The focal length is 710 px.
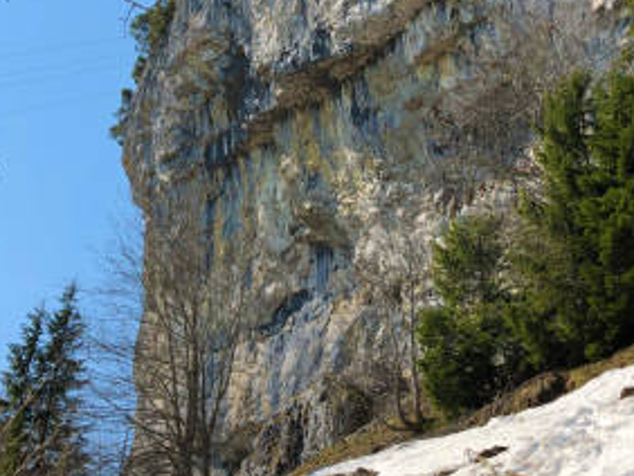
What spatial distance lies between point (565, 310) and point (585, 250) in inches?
41.9

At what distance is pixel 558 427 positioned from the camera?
258 inches

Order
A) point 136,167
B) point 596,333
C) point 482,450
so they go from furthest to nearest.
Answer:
point 136,167 → point 596,333 → point 482,450

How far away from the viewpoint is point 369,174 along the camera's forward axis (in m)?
28.7

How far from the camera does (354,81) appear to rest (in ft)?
97.9

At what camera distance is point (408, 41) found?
2731cm

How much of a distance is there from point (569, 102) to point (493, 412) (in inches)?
220

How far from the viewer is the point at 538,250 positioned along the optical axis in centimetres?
1232

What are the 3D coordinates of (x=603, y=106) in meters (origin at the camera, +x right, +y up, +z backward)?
(4.85, 2.22, -11.60)

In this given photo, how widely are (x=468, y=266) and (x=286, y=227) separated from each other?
17.2 meters

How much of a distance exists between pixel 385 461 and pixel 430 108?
773 inches

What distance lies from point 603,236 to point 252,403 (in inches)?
771

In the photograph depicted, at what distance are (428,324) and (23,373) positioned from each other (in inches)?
708

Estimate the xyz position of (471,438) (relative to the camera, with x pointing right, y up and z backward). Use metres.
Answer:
(1.75, -2.25, -7.98)

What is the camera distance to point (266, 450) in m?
22.9

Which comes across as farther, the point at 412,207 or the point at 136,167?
the point at 136,167

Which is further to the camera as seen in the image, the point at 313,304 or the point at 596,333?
the point at 313,304

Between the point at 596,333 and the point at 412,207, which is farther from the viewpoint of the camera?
the point at 412,207

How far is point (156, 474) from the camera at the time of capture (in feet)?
47.5

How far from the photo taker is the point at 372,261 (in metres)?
24.1

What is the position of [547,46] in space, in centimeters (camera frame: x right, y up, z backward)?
(611, 509, -1825)

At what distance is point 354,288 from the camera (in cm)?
2820

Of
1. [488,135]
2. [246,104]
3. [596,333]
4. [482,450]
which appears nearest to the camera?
[482,450]
